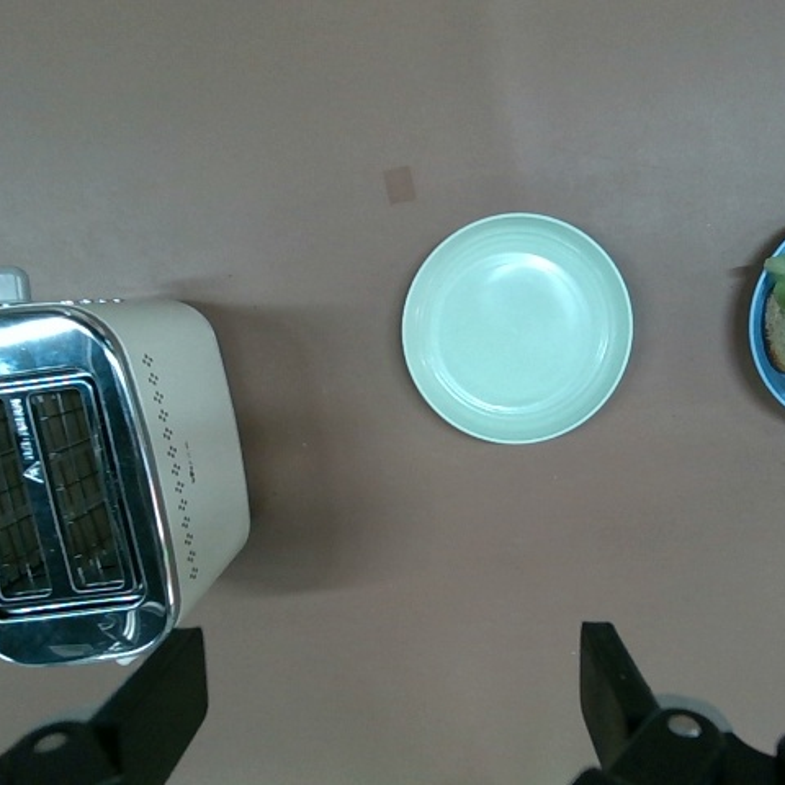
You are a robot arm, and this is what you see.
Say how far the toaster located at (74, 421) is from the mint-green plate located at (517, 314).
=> 35.6 cm
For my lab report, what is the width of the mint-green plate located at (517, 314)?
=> 19.9 cm
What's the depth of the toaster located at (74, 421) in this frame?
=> 43.0 cm
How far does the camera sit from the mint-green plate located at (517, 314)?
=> 56.0 cm
